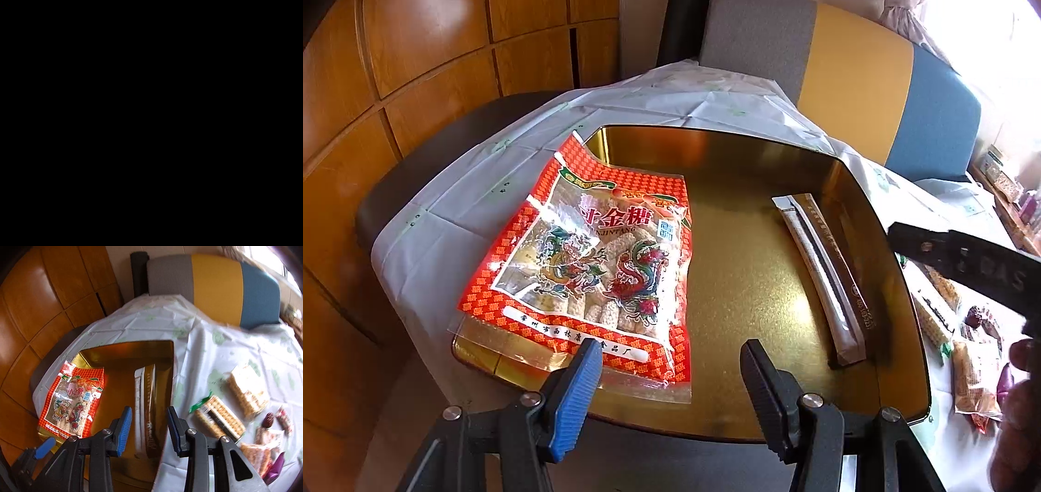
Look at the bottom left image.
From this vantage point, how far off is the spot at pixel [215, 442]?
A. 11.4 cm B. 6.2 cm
B.
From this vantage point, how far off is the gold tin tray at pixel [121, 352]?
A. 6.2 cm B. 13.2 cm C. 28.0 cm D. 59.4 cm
C.
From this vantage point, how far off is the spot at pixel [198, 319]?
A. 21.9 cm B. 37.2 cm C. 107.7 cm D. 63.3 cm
B.
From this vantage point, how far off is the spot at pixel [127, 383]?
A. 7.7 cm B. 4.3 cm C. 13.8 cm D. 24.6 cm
D.
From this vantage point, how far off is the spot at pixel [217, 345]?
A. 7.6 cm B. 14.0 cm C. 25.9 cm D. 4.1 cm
C.
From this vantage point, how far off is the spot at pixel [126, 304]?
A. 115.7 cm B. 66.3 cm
B.
